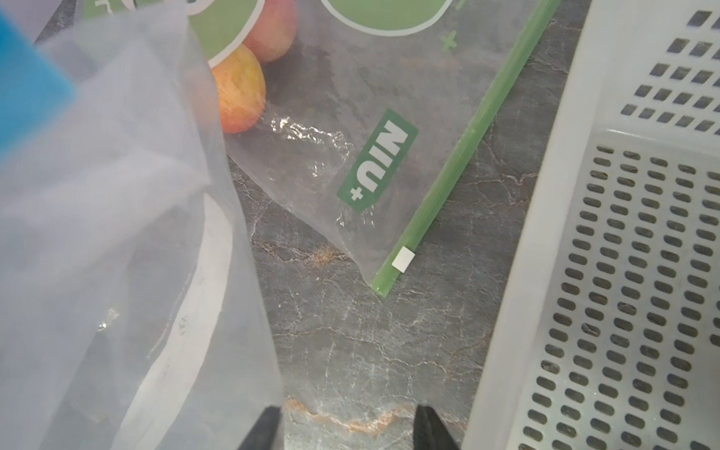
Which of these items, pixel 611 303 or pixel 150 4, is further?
pixel 150 4

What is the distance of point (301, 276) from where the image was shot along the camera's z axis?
9.96 inches

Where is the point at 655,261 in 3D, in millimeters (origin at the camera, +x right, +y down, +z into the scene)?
(183, 22, 217)

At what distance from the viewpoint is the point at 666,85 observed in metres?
0.21

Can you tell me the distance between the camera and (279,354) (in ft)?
0.79

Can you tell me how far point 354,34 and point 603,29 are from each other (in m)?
0.14

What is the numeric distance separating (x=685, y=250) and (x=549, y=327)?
0.309 feet

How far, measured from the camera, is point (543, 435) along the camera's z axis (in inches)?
7.93

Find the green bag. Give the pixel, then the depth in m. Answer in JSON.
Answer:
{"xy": [409, 101], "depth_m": 0.234}

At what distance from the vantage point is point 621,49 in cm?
19.3

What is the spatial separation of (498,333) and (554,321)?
0.381 feet

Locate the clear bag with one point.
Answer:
(71, 310)

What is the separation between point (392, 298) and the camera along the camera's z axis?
0.24m

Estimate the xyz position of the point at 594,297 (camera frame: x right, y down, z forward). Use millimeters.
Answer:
(150, 44, 221)

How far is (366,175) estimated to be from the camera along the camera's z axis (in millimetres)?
231

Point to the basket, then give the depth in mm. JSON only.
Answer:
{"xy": [534, 310], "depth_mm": 128}

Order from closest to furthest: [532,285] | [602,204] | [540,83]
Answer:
[532,285] < [602,204] < [540,83]

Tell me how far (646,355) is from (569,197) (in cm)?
14.5

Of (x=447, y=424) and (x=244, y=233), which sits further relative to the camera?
(x=244, y=233)

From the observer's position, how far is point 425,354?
22.5cm
